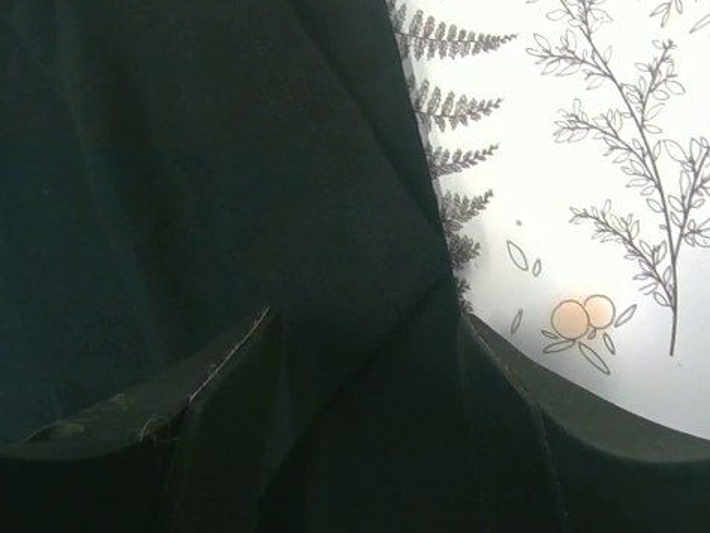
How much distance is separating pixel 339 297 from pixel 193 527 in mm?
87

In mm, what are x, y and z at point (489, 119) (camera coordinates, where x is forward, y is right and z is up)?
(161, 37, 41)

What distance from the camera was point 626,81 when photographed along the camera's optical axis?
0.477 feet

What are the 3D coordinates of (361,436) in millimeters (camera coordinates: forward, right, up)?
(166, 2, -48)

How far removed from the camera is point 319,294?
0.164 meters

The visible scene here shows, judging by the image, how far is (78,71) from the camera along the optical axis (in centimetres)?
19.9

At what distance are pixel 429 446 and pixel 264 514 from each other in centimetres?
5.7

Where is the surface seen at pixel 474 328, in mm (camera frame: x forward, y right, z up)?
(128, 26, -13)

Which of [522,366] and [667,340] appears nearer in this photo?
[522,366]

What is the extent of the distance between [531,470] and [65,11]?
213mm

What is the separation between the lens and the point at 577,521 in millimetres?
62

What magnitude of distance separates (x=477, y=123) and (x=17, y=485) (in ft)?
0.469

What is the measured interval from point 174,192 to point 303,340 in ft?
0.204

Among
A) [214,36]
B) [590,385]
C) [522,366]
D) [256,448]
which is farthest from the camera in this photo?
[214,36]

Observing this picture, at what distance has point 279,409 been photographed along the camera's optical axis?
0.169 metres

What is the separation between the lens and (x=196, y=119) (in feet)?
0.583

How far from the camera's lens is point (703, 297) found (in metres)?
0.140

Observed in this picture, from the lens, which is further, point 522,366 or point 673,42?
point 673,42

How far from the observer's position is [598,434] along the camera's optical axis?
0.237 feet

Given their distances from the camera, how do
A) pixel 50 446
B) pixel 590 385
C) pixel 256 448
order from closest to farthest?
pixel 50 446, pixel 256 448, pixel 590 385

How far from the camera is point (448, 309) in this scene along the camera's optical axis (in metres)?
0.159

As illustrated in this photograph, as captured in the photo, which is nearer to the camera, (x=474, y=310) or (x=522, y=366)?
(x=522, y=366)
